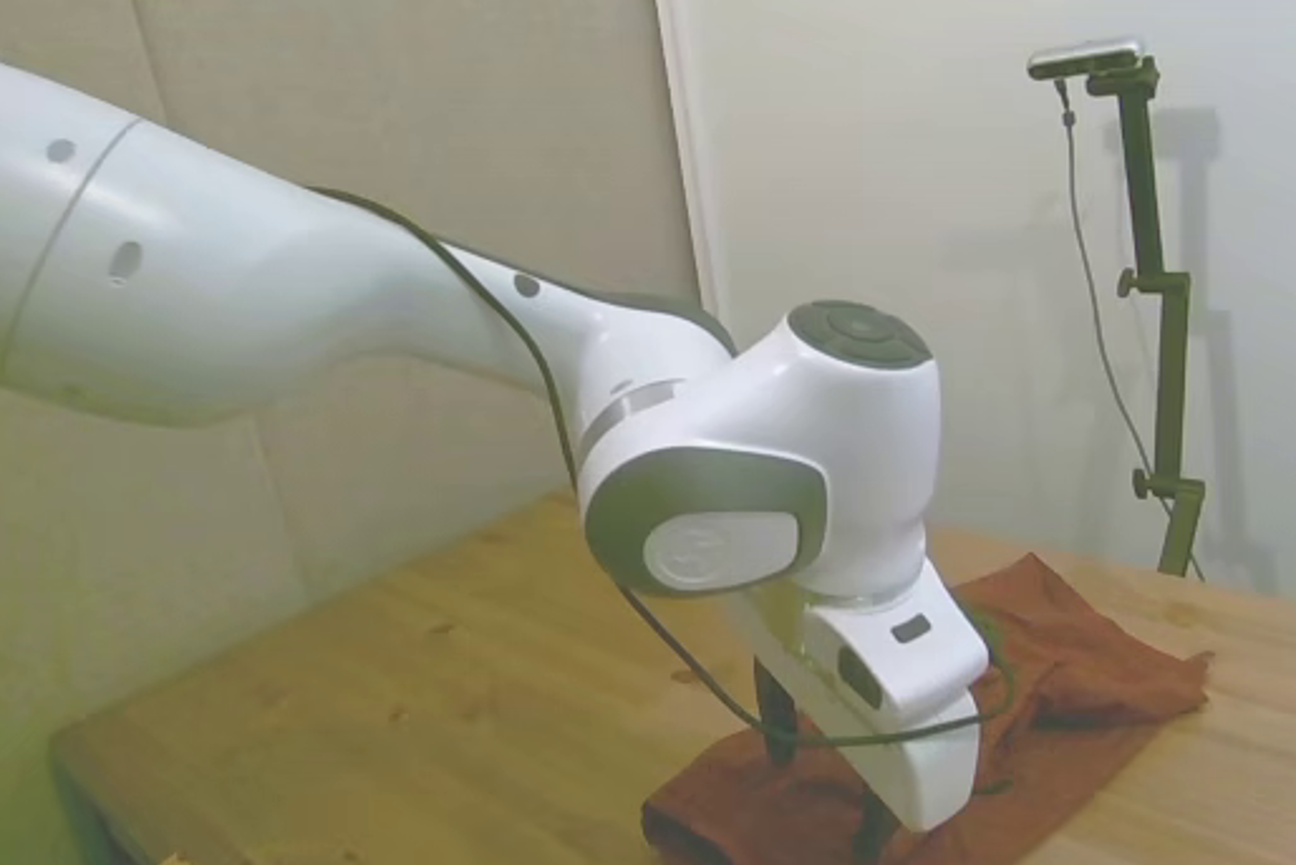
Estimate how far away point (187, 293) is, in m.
0.34
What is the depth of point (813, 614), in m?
0.50
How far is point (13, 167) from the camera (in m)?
0.32
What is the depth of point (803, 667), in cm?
56.4
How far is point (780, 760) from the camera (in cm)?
65.0
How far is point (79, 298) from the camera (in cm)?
32.5
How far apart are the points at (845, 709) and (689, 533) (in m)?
0.17
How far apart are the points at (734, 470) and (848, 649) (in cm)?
12.1
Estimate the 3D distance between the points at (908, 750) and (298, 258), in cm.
35.0
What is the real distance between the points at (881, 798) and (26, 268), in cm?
46.1
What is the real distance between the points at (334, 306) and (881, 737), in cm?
33.9
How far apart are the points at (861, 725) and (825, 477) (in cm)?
16.1
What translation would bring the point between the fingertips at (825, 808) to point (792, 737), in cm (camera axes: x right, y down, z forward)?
-2.0, -3.7, 2.0
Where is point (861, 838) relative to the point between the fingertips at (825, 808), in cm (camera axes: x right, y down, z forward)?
1.7, -0.8, -5.5
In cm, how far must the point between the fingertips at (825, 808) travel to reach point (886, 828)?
6.9
